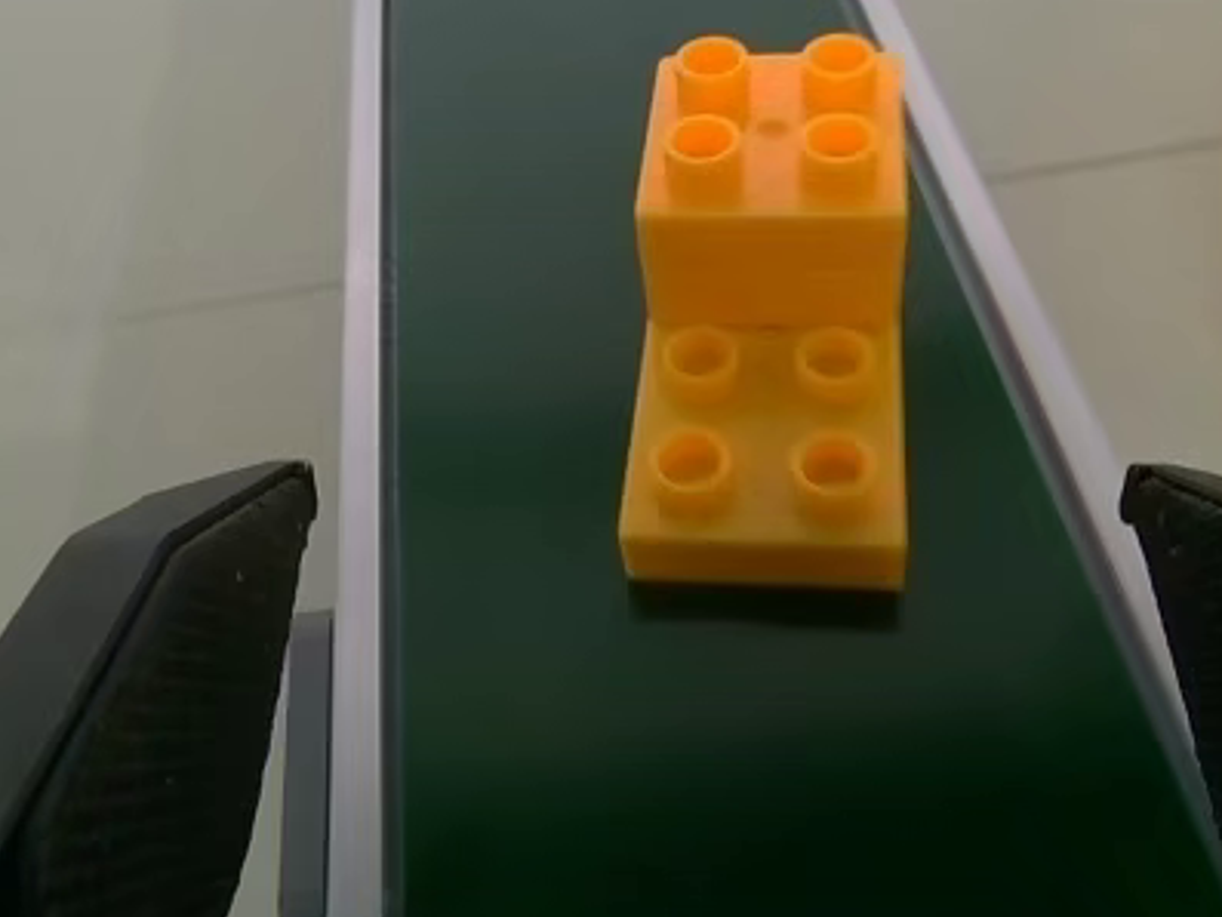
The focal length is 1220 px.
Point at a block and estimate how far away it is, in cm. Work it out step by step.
Position in the image: (771, 183)
Edge pixels: (772, 56), (772, 324)
Span in pixels = 324 - 56 = 268 px
Real span: about 3.0 cm
Depth = focal length * real span / span in pixels = 1220 * 3.0 / 268 = 13.7 cm
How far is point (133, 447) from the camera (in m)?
0.256
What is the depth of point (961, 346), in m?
0.153
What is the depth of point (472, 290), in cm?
16.9
